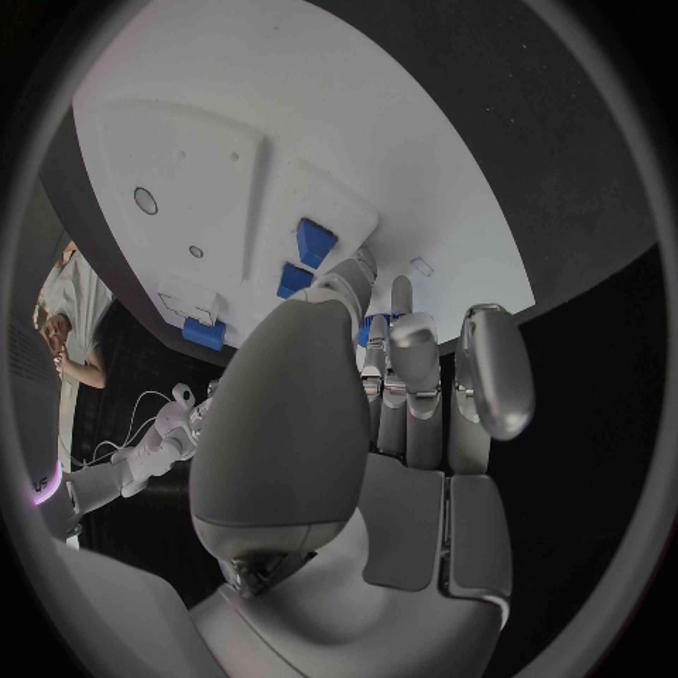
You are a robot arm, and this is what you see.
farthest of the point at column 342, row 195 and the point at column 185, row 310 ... The point at column 185, row 310
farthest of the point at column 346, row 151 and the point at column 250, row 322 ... The point at column 250, row 322
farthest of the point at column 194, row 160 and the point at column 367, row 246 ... The point at column 367, row 246
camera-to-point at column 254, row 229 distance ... 11.0 cm
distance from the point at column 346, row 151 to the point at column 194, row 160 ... 7.7 cm
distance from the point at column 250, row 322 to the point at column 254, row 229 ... 13.5 cm
